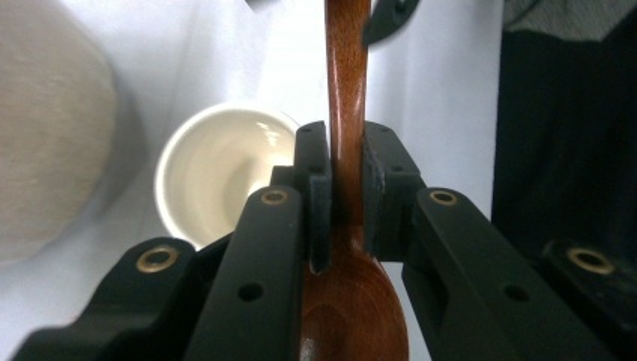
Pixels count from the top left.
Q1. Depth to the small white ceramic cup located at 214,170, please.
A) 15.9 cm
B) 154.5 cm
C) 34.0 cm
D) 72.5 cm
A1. A) 15.9 cm

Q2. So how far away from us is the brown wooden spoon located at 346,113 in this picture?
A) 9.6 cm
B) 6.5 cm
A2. A) 9.6 cm

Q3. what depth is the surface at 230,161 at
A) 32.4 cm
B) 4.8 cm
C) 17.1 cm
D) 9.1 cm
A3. C) 17.1 cm

